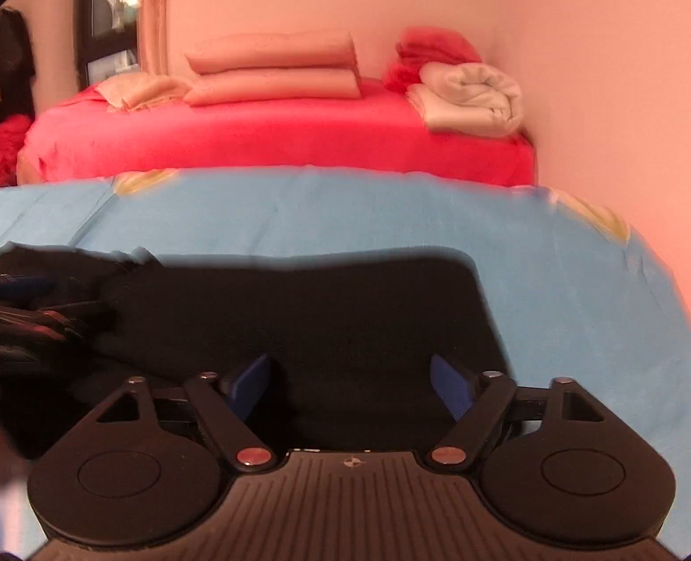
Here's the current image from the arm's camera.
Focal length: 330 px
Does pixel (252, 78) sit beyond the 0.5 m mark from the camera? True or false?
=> True.
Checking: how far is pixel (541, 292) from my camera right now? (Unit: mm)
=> 227 mm.
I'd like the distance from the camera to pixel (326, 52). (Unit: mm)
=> 746 mm.
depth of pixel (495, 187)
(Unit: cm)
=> 36.9 cm.
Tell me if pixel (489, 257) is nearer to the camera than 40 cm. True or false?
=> True.
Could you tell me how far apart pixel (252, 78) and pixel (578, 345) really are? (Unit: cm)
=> 94.8 cm.
